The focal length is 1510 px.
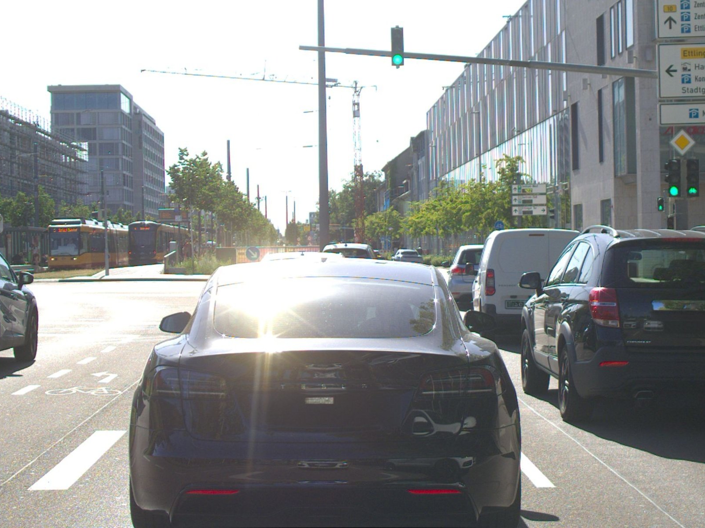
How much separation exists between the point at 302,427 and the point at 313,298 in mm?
580

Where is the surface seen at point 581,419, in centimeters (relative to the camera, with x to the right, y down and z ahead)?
(195, 132, 1286)

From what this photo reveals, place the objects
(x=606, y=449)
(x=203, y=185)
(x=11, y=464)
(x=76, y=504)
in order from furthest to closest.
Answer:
(x=203, y=185) > (x=606, y=449) > (x=11, y=464) > (x=76, y=504)

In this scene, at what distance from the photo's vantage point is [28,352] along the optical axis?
63.7ft

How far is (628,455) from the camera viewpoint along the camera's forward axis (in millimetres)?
11265

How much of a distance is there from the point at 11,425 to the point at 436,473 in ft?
22.5

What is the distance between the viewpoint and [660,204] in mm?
66517

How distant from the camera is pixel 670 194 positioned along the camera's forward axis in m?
66.5

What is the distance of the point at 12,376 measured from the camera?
17499 mm

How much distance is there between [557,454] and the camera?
11101 millimetres

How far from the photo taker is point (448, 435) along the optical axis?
22.1 feet

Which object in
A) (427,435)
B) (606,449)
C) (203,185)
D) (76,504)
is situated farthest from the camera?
(203,185)

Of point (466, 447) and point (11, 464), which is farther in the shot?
point (11, 464)

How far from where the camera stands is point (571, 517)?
8595mm

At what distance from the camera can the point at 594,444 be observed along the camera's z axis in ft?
38.9

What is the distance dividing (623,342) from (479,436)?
5496 millimetres

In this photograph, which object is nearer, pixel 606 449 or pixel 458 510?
pixel 458 510

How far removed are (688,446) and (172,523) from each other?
20.1ft

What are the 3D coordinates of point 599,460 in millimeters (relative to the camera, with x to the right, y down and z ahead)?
(1790, 1412, 10953)

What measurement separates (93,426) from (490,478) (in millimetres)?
6613

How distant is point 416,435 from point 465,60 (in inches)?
1026

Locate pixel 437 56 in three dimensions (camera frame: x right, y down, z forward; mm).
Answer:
(1820, -4401, 32146)
